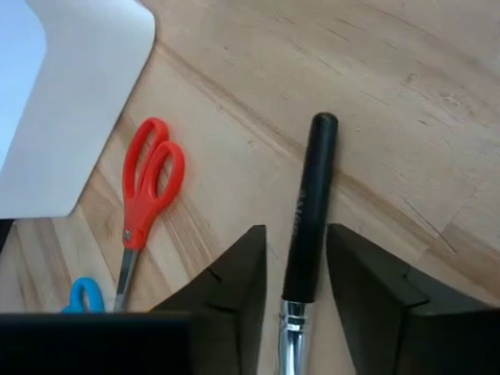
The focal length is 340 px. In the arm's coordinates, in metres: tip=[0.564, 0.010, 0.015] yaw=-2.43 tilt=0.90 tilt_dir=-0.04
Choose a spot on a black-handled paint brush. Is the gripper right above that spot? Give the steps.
Black-handled paint brush: pixel (306, 215)
Going straight down, the gripper lands at: (320, 243)
Error right in the image ~ -0.005 m
Error up in the image ~ 0.010 m
Image right, in the arm's axes = (cos(yaw), sin(yaw)) = (cos(-2.43), sin(-2.43)) = (-0.757, -0.653)
Image up, in the arm's axes = (-sin(yaw), cos(yaw)) = (0.653, -0.757)
Move = error right * image right + error up * image up = -0.005 * (-0.757, -0.653) + 0.010 * (0.653, -0.757) = (0.010, -0.004) m
Goal = tip + move = (0.564, 0.010) + (0.010, -0.004) = (0.574, 0.006) m
Distance to move = sqrt(0.010**2 + (-0.004)**2) = 0.011 m
Lined up (within 0.02 m)? 0.011 < 0.02, so yes
